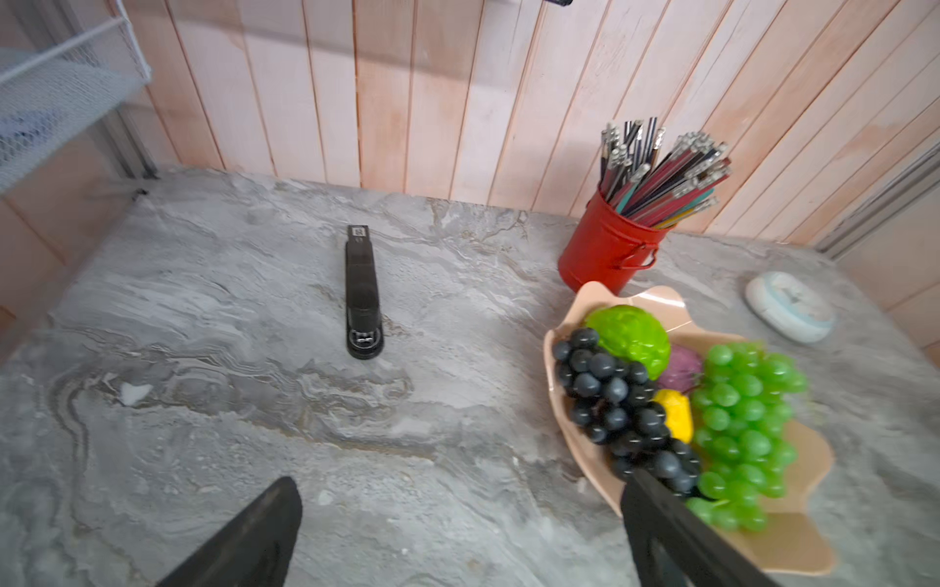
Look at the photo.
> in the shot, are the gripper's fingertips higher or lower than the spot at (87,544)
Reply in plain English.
In the shot, the gripper's fingertips appear higher than the spot at (87,544).
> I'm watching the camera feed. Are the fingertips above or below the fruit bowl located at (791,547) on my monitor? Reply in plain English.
In the photo, the fingertips are above the fruit bowl located at (791,547).
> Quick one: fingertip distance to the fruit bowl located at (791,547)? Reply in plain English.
From the fingertips, the distance to the fruit bowl comes to 31 centimeters.
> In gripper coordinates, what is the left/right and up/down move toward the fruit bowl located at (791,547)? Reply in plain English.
Aligning the claw with the fruit bowl located at (791,547) in the gripper frame takes 25 centimeters to the right and 17 centimeters down.
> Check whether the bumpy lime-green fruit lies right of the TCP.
yes
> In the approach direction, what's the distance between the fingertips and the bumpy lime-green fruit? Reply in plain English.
Only counting the approach direction, the bumpy lime-green fruit is forward of the fingertip plane by 19 centimeters.
